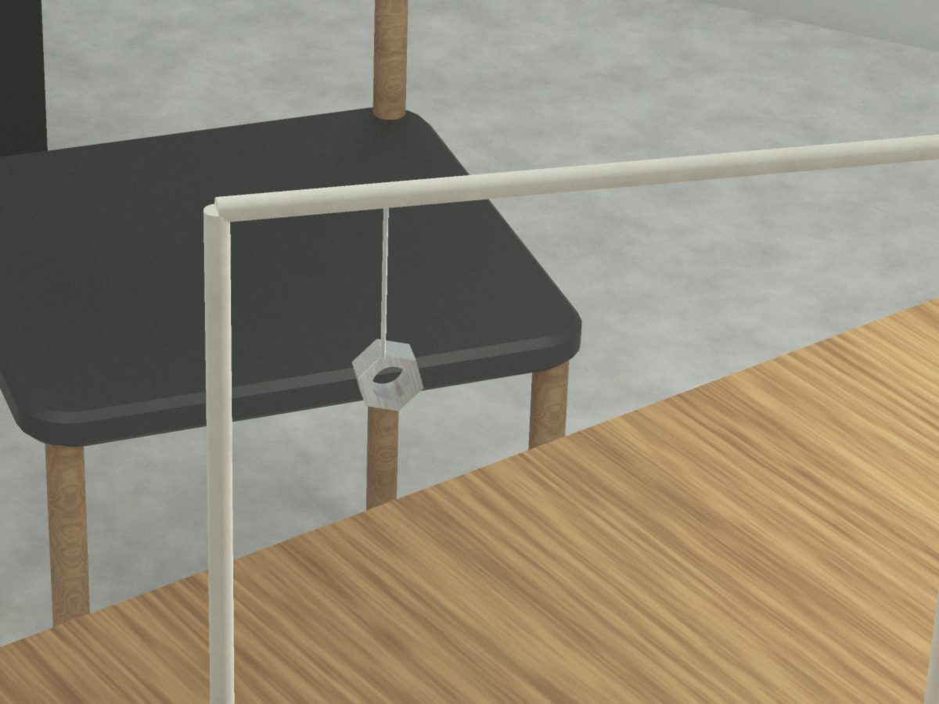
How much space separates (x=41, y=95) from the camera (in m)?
3.28

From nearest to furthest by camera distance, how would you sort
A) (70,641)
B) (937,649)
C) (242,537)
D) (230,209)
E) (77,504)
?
(230,209) < (937,649) < (70,641) < (77,504) < (242,537)

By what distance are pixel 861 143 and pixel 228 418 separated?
11.43 inches

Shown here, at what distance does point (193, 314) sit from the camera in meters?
2.39

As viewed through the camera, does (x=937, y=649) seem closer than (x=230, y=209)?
No

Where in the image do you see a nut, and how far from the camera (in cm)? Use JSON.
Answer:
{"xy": [393, 389], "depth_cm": 134.6}

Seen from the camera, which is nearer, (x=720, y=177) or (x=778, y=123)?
(x=720, y=177)

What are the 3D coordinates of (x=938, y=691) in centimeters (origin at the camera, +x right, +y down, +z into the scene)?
(22.2, 16.0, 149.2)

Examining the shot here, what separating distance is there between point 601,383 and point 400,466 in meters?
0.26

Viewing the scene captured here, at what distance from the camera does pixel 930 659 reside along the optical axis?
1.49m

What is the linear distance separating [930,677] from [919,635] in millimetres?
227

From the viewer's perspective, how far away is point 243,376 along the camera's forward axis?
2.32 m

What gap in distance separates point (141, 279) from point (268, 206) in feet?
3.86

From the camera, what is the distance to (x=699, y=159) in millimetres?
1315

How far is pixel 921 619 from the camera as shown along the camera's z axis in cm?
173.0

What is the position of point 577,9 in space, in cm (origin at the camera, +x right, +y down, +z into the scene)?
(13.7, -43.4, 400.8)

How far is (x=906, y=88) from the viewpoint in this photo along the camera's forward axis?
383.8 cm

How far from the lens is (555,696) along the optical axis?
1.66m
